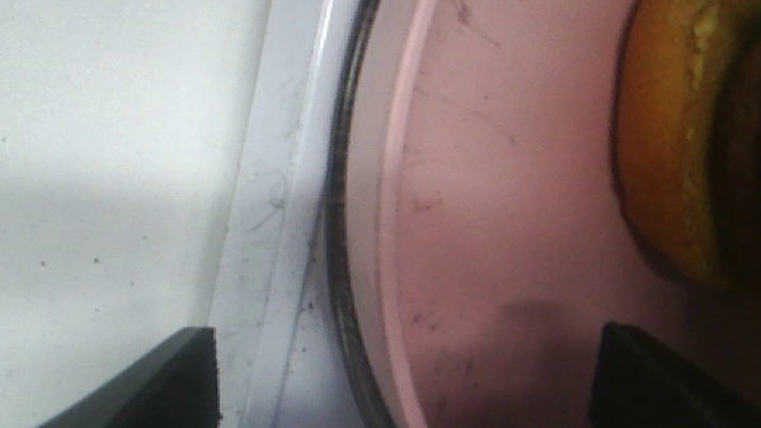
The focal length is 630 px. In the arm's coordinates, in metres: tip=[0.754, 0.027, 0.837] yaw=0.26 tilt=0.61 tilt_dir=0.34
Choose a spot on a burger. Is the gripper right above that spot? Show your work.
Burger: at (712, 117)
Going straight down, the gripper lands at: (337, 318)
Error right in the image ≈ 0.085 m
Error up in the image ≈ 0.042 m
Image right, in the arm's axes = (cos(yaw), sin(yaw)) = (cos(0.26), sin(0.26)) = (0.966, 0.257)
Image up, in the arm's axes = (-sin(yaw), cos(yaw)) = (-0.257, 0.966)
Move = error right × image right + error up × image up = 0.085 × (0.966, 0.257) + 0.042 × (-0.257, 0.966) = (0.071, 0.062) m
Target = tip + move = (0.754, 0.027) + (0.071, 0.062) = (0.825, 0.089) m
Distance to move = √(0.071² + 0.062²) = 0.094 m
Lined up (within 0.02 m)? 0.094 ≥ 0.02, so no
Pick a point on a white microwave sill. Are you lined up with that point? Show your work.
White microwave sill: at (286, 244)
Going straight down, the gripper lands at: (337, 318)
Error right in the image ≈ -0.010 m
Error up in the image ≈ 0.018 m
Image right, in the arm's axes = (cos(yaw), sin(yaw)) = (cos(0.26), sin(0.26)) = (0.966, 0.257)
Image up, in the arm's axes = (-sin(yaw), cos(yaw)) = (-0.257, 0.966)
Move = error right × image right + error up × image up = -0.010 × (0.966, 0.257) + 0.018 × (-0.257, 0.966) = (-0.014, 0.015) m
Target = tip + move = (0.754, 0.027) + (-0.014, 0.015) = (0.740, 0.042) m
Distance to move = √((-0.014)² + 0.015²) = 0.021 m
Lined up (within 0.02 m)? 0.021 ≥ 0.02, so no
